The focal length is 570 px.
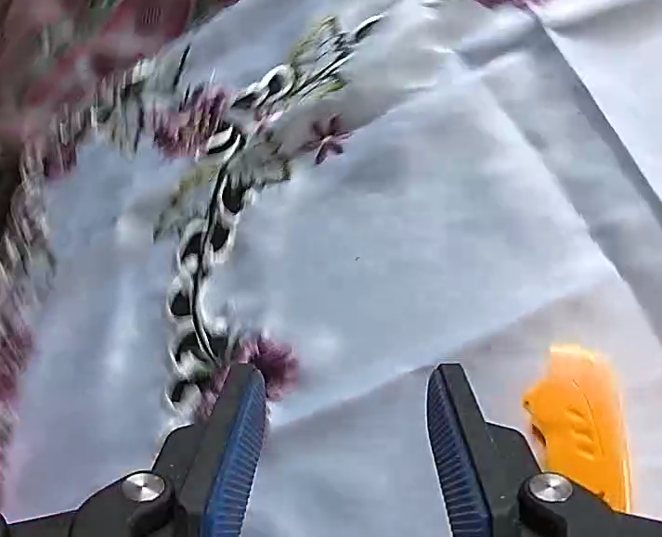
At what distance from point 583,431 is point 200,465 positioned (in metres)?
0.12

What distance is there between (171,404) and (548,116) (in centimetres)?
22.8

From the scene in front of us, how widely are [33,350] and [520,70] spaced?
0.33 meters

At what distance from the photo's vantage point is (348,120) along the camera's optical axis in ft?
1.01

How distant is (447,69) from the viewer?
29.7cm

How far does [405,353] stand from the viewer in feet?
0.75

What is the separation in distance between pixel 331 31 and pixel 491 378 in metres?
0.26

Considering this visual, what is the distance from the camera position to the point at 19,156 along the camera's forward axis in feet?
1.52

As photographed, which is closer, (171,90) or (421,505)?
(421,505)

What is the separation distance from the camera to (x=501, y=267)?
22.9cm

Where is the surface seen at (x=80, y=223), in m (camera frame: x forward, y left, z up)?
(0.368, 0.174, 0.029)

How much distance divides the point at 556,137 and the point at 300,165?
138mm

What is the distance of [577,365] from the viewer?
170mm

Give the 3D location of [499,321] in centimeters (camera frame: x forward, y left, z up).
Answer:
(21.8, -6.6, -2.1)

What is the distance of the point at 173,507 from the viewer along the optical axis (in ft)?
0.25

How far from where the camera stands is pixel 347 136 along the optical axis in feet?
1.00

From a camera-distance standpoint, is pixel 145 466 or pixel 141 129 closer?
pixel 145 466

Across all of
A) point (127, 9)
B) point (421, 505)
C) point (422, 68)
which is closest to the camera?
point (421, 505)

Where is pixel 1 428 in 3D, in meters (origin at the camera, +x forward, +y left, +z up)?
(0.300, 0.202, -0.102)

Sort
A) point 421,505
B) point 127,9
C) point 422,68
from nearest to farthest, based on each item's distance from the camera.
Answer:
point 421,505
point 422,68
point 127,9

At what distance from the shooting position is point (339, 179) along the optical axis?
0.29 m

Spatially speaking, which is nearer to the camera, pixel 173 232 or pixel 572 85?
pixel 572 85

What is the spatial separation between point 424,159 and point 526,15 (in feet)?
0.38
